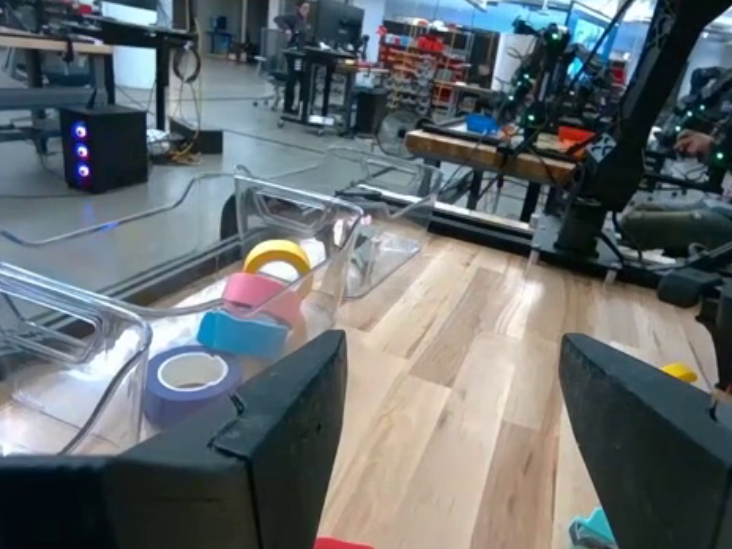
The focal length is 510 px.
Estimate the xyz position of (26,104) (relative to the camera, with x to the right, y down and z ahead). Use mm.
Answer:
(-2160, -1083, 3436)

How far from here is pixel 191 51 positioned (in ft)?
14.349

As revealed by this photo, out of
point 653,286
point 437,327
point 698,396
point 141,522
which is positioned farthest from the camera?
point 653,286

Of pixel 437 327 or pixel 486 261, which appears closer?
pixel 437 327

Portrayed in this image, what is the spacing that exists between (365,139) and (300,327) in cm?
452.5

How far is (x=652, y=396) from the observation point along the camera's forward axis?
0.237 ft

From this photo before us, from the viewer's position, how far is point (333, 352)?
94 millimetres

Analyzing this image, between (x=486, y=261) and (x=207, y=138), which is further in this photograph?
(x=207, y=138)

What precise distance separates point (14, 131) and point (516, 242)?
389.7 cm

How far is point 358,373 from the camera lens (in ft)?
1.369

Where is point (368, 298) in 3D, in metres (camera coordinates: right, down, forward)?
(0.004, 0.026, 0.543)

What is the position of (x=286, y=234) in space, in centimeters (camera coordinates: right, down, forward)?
(-9.0, -4.6, 59.9)

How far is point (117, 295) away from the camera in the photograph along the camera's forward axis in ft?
1.478

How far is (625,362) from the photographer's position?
85 mm

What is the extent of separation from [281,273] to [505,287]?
11.46 inches

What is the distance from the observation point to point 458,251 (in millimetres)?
720

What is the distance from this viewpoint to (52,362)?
36.2 cm

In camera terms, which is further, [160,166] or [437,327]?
[160,166]

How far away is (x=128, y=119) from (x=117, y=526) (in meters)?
3.984

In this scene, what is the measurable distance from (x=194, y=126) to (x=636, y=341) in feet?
15.592

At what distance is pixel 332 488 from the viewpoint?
0.998 feet

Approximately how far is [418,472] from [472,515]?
0.141 ft

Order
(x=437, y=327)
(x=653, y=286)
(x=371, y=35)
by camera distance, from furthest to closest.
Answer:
(x=371, y=35) > (x=653, y=286) > (x=437, y=327)
